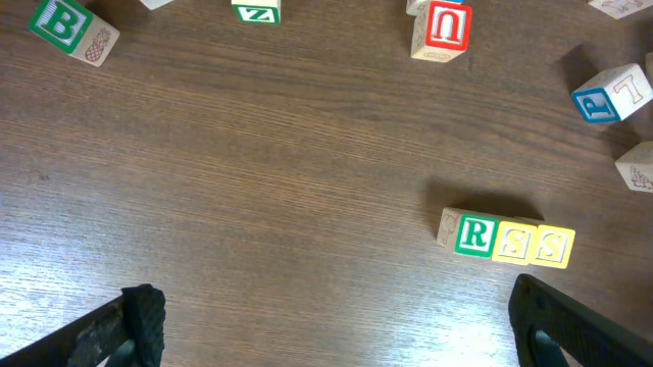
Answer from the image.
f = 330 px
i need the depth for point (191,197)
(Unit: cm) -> 25.2
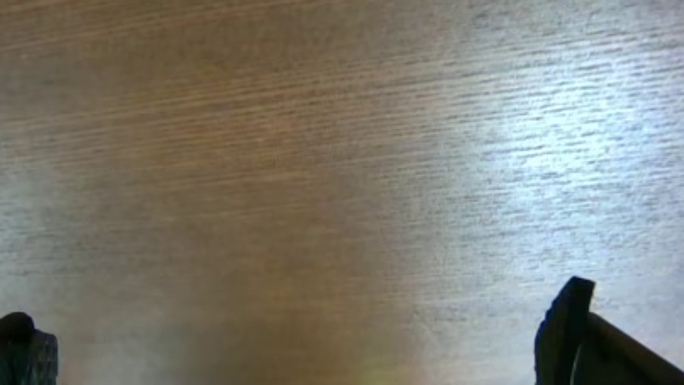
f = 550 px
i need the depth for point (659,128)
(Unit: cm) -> 20.1
